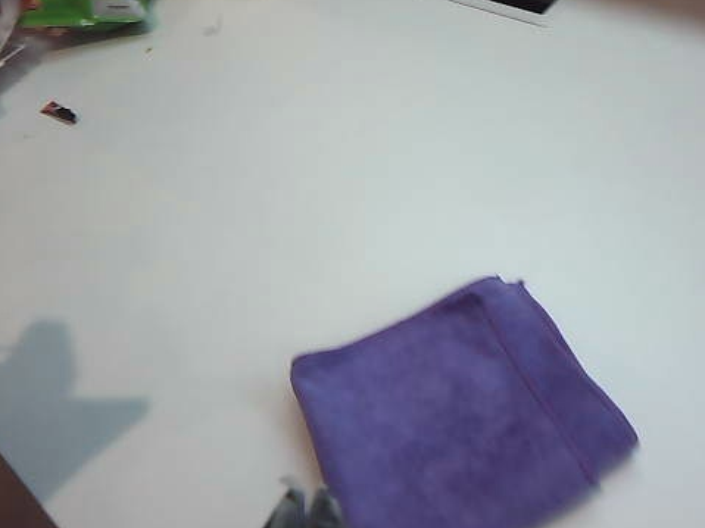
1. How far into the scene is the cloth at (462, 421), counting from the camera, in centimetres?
39.3 cm.
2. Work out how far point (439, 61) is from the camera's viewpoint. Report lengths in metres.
0.608 m.
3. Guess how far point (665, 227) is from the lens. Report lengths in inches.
17.7 in.
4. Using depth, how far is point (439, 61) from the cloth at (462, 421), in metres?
0.352 m.
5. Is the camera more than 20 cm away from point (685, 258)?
Yes.
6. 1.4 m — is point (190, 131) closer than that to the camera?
Yes.
